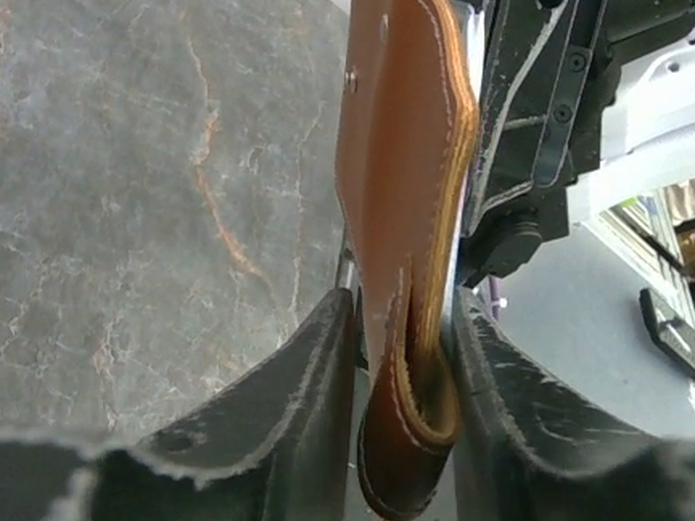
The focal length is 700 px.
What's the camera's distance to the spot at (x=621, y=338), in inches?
Close to 28.4 in.
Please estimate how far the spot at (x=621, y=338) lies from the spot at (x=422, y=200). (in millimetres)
Looks like 668 mm.
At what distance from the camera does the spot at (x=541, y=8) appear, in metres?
It's 0.202 m away.
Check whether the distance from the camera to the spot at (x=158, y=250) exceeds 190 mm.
Yes.
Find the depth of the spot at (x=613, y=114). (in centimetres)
That's 35.2 cm.
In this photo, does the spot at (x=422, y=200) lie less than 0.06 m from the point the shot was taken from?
No.
